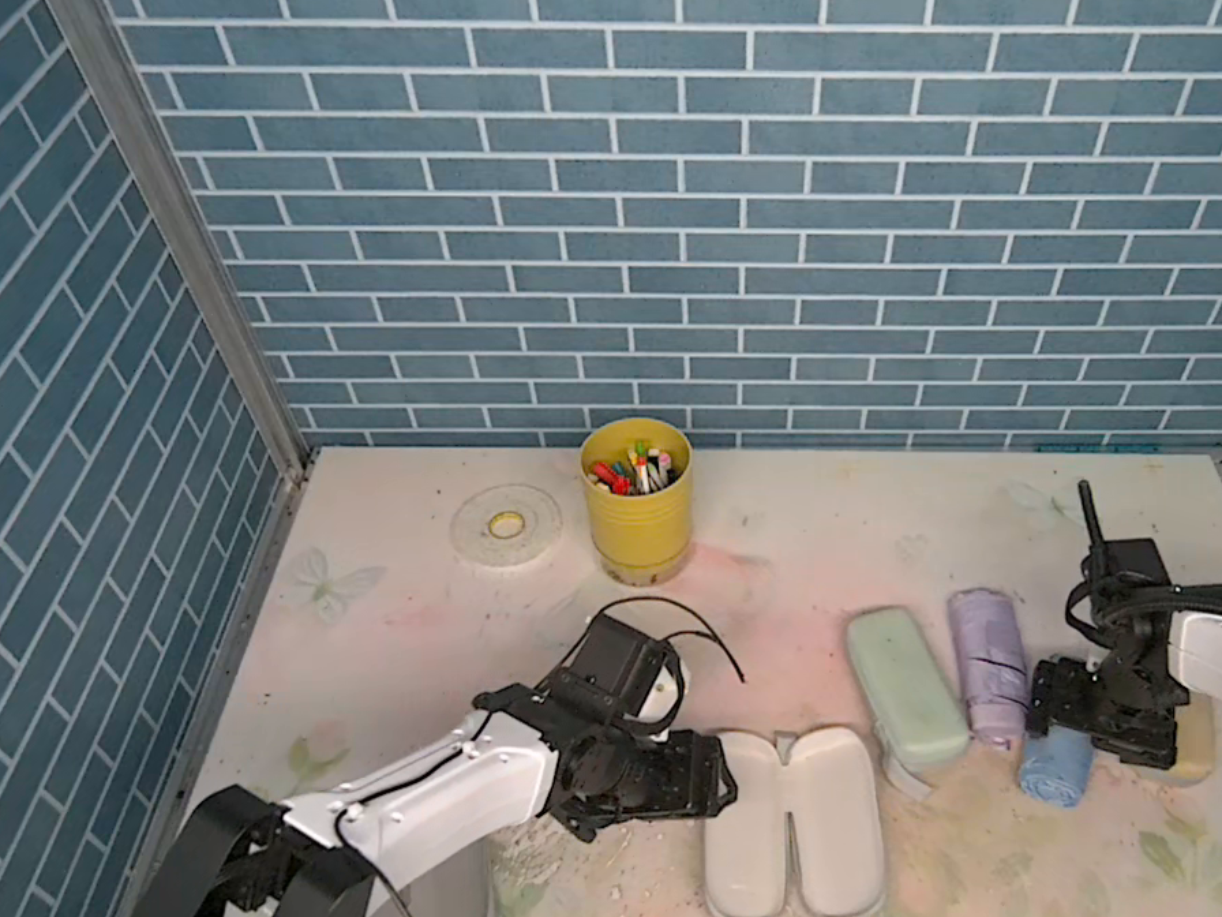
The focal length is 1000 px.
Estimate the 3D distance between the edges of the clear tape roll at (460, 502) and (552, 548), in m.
0.128
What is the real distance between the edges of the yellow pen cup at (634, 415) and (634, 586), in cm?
18.3
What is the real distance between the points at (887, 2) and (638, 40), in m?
0.218
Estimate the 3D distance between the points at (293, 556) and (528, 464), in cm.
28.5
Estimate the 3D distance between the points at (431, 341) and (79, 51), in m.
0.404
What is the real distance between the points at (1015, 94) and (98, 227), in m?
0.839
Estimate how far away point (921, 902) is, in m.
0.888
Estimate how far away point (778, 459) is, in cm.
123.2
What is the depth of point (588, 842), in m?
0.910
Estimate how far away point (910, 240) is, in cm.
104.0
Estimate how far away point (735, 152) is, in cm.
96.8
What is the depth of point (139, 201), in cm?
96.7
